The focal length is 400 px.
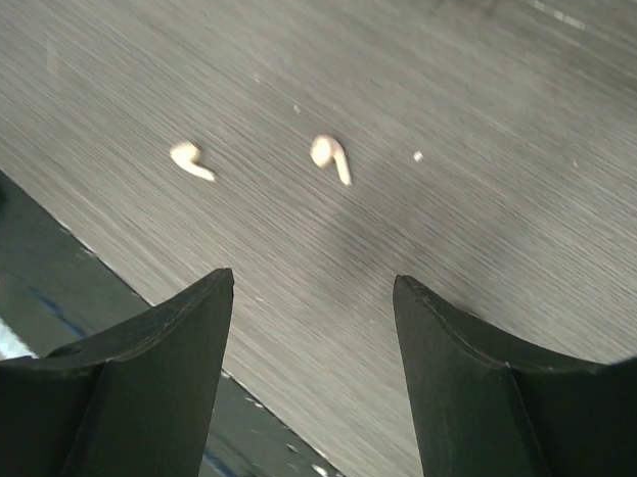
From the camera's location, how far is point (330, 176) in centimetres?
24.4

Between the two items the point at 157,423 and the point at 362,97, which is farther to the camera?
the point at 362,97

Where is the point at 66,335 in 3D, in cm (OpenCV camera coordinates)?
(-19.5, 7.5, 30.7)

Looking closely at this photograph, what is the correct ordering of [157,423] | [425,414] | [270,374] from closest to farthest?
[157,423], [425,414], [270,374]

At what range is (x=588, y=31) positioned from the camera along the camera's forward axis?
0.202 m

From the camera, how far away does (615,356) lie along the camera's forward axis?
0.211 m

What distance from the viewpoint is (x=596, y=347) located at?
213 mm

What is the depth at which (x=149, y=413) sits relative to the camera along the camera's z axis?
0.078 m

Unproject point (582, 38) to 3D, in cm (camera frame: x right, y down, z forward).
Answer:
(13.5, -10.3, 20.3)

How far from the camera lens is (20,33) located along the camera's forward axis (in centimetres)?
29.9

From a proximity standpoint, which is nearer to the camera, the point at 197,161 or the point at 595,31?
the point at 595,31

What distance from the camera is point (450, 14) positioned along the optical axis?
21.9cm

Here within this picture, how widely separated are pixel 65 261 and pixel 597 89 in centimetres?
36.2

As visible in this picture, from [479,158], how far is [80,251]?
0.932 feet

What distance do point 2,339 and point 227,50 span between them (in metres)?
0.296

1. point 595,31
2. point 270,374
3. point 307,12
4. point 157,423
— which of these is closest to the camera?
point 157,423

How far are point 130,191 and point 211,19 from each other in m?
0.129

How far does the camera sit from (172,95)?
26.9cm

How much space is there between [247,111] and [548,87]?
0.173 m

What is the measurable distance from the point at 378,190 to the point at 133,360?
0.187m

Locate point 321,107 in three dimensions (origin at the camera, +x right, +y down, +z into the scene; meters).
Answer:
(0.002, -0.079, 0.242)

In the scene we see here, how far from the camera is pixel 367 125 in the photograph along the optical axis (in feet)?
0.773

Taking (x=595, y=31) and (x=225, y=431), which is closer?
(x=595, y=31)
